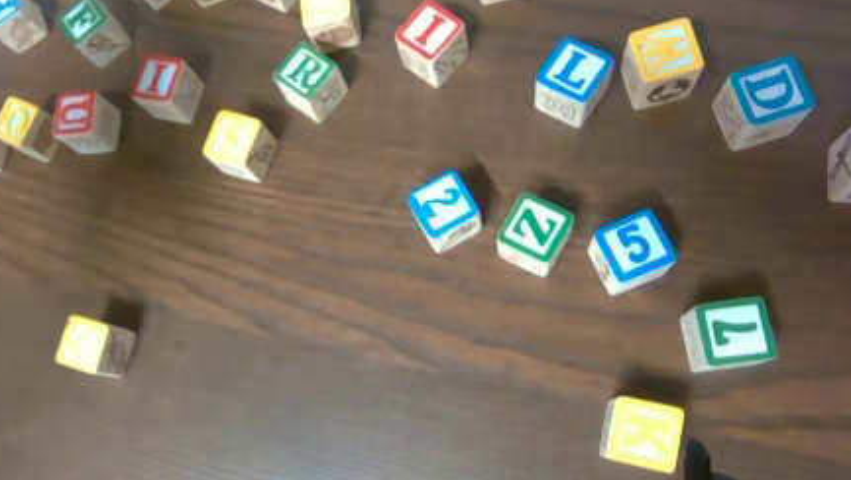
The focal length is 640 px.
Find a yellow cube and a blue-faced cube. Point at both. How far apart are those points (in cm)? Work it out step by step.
Yellow cube: pixel (643, 431), depth ≈ 29.8 cm
Blue-faced cube: pixel (633, 256), depth ≈ 31.2 cm
Offset in the image plane ≈ 8.3 cm
Depth offset = 31.2 - 29.8 = 1.4 cm
Total distance = √(offset in the image plane² + depth offset²) = √(8.3² + 1.4²) = 8.4 cm
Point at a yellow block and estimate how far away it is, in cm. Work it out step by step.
Position in the image: (665, 48)
Edges: (635, 59), (697, 42)
Apparent size = √((697 - 635)² + (59 - 42)²) = 64 px
True size ≈ 3.1 cm
Depth = focal length · true size / apparent size = 640 · 3.1 / 64 = 31.0 cm
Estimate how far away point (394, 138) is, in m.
0.39
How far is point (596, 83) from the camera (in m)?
0.33
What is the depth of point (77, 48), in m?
0.47
